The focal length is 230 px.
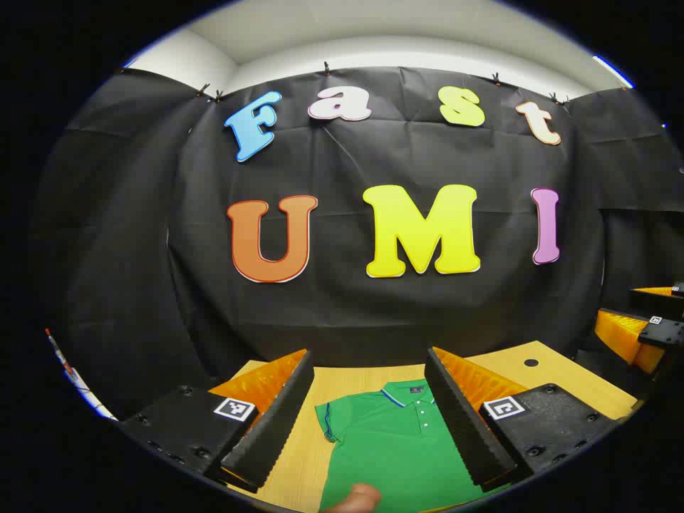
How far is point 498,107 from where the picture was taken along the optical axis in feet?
1.783

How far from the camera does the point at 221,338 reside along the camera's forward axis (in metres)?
0.707

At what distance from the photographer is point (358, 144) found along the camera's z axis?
2.112 ft

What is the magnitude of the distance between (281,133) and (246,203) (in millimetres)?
308

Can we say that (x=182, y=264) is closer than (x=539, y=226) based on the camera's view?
No

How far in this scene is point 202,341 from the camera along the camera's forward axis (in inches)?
27.28

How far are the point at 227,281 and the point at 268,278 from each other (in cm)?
15.9

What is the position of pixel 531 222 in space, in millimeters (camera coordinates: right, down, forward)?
(604, -132, 542)

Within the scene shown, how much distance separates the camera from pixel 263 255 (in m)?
0.692

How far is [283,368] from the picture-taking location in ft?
0.395

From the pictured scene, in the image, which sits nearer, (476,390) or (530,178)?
(476,390)

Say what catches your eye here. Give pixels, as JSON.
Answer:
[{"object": "shirt", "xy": [385, 449]}]

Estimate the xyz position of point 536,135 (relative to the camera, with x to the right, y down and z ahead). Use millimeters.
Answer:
(705, -539, 500)

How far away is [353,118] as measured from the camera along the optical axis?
62.9 centimetres

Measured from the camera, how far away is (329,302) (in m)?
0.666

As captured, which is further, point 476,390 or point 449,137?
point 449,137

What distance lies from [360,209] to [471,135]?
503 millimetres

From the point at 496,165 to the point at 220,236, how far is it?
979 millimetres
